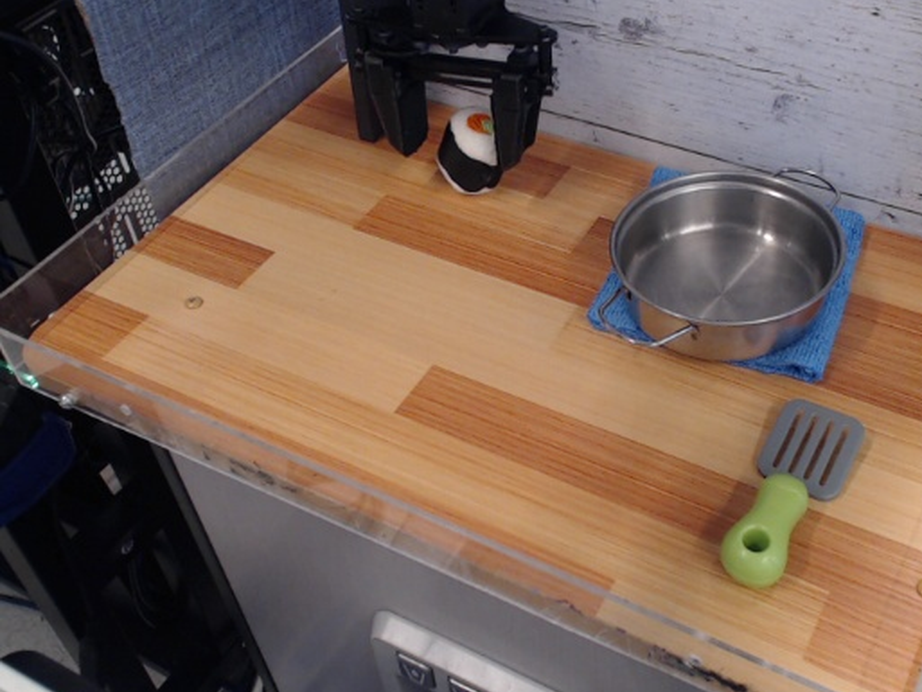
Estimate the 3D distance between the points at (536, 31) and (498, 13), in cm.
2.7
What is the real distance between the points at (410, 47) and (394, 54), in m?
0.010
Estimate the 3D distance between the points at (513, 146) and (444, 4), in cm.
7.2
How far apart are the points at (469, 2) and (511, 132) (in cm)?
6.1
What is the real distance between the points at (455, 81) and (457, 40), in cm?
2.6
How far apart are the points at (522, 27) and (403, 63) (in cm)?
6.2
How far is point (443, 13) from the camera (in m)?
0.482
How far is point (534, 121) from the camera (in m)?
0.528
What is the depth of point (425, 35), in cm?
49.1
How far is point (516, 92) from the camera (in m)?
0.492
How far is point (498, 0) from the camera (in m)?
0.513
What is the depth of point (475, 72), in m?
0.504
